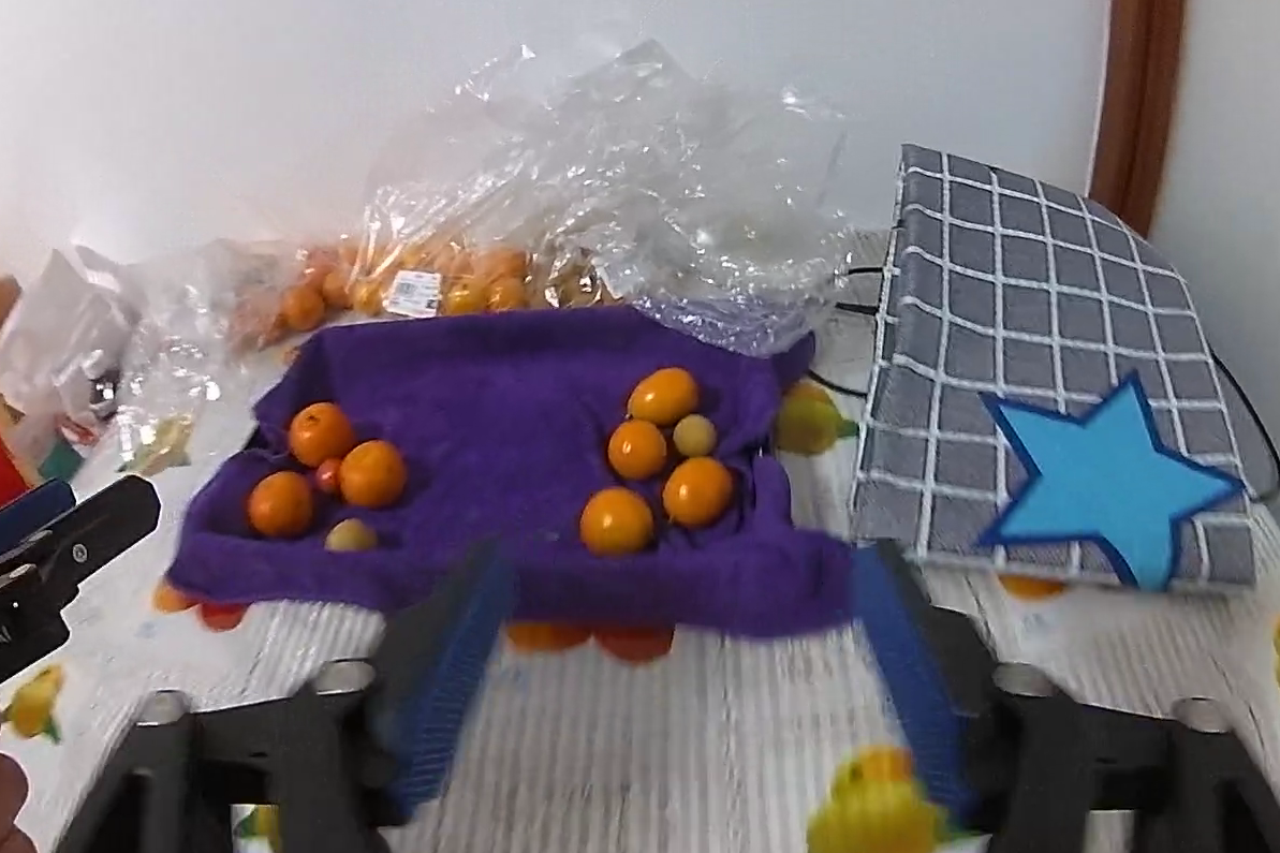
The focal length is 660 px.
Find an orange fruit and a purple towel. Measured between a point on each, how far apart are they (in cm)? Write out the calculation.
Orange fruit: at (697, 493), depth ≈ 32.3 cm
Purple towel: at (500, 410), depth ≈ 41.8 cm
Gap in the image plane ≈ 13.1 cm
Depth gap = 41.8 − 32.3 = 9.5 cm
Total distance = √(gap in the image plane² + depth gap²) = √(13.1² + 9.5²) = 16.2 cm
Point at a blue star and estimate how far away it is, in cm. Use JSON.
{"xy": [1102, 479], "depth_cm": 30.3}
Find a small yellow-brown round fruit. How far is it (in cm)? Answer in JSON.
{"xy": [697, 435], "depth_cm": 36.0}
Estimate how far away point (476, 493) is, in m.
0.361
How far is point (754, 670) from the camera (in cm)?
27.3
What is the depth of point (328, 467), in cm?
35.6
